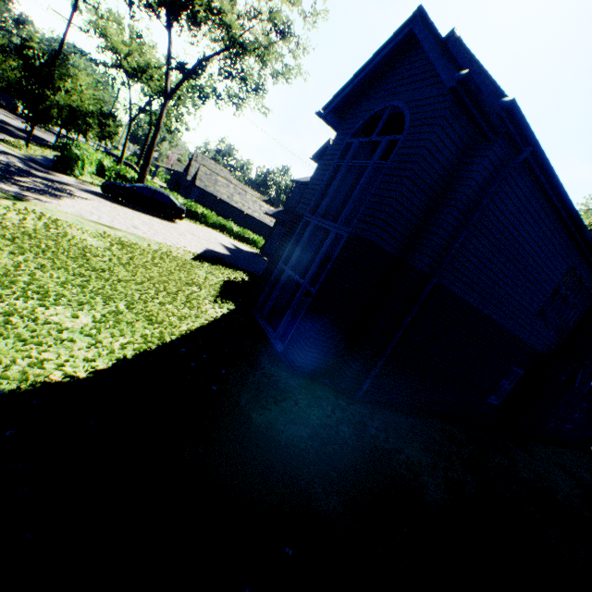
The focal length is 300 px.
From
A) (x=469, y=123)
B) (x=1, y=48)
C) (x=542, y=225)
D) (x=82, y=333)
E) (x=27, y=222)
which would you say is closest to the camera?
(x=82, y=333)

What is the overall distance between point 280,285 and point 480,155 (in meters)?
5.87

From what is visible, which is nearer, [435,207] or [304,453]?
[304,453]

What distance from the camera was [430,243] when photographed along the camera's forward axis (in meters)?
6.64

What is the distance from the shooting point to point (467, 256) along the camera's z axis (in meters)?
7.27

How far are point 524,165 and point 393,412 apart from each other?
22.2ft

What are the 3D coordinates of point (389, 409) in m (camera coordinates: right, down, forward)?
(2.55, 3.07, 8.03)

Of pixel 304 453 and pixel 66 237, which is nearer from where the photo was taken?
pixel 304 453

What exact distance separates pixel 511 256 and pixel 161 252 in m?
12.3

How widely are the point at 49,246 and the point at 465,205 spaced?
10715mm

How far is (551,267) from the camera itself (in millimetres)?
9102

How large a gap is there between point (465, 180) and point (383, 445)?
5.86 meters

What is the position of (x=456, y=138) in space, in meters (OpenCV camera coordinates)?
(3.47, -3.41, 6.40)

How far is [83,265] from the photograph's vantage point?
8.02 m

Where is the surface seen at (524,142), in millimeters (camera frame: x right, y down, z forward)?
(4724, -3172, 6133)

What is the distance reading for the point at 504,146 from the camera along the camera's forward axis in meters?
6.34

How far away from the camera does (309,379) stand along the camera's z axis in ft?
23.5

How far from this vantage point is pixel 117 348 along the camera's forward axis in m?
5.43

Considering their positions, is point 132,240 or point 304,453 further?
point 132,240

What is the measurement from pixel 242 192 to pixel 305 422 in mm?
36204

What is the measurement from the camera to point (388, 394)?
819 centimetres

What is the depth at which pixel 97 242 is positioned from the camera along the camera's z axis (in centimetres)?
998

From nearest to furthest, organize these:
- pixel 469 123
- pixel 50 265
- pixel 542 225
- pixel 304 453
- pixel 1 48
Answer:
pixel 304 453
pixel 469 123
pixel 50 265
pixel 542 225
pixel 1 48
